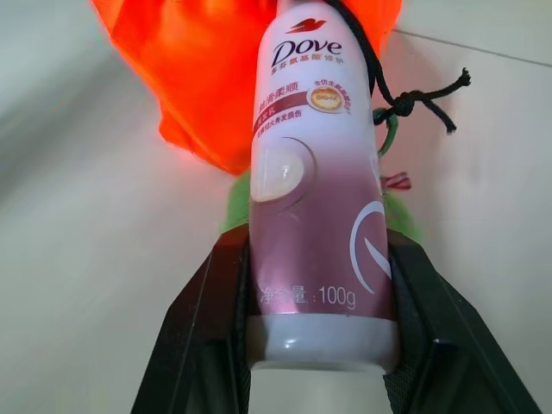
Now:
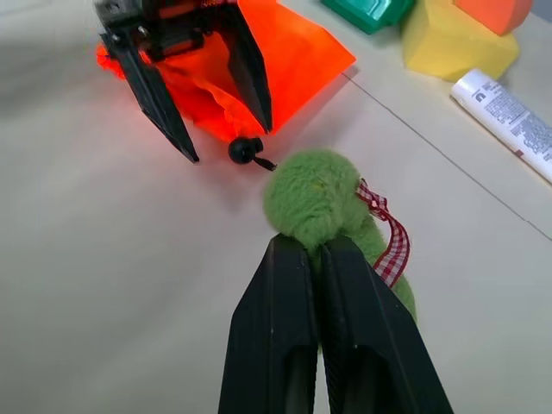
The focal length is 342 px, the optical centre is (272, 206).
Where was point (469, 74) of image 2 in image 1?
out of view
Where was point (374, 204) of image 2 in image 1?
on the gripper
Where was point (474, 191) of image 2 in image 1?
out of view
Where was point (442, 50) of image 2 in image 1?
out of view
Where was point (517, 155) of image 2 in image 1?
out of view
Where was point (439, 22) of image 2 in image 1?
out of view
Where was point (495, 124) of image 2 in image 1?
out of view
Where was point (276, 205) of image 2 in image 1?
moved
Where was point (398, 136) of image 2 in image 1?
out of view
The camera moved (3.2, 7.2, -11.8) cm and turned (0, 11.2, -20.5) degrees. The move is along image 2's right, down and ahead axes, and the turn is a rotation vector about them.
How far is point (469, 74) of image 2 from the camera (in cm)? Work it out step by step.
Same point in image 1: out of view, so can't triangulate
Depth by eye ≈ 32.7 cm
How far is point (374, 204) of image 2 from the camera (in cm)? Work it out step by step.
Same point in image 1: it moves with the camera, so can't triangulate
Depth by eye ≈ 10.1 cm
